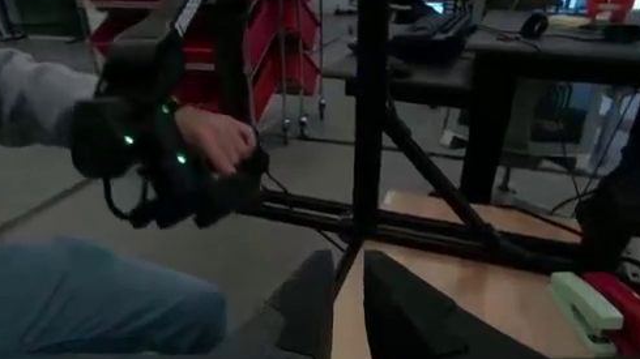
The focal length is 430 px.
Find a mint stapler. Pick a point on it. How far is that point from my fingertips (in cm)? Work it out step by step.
Where the fingertips would meet: at (347, 266), depth ≈ 10.9 cm
Mint stapler: at (593, 316), depth ≈ 52.3 cm
Ahead = object depth - fingertip depth = 52.3 - 10.9 = 41.4 cm
Right of the fingertips ≈ 34.6 cm
Down from the fingertips ≈ 13.4 cm
Straight-line distance = sqrt(ahead^2 + right^2 + down^2) = sqrt(41.4^2 + 34.6^2 + 13.4^2) = 55.6 cm
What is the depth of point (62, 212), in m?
2.228
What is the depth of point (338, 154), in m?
2.762
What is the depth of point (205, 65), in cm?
252.6
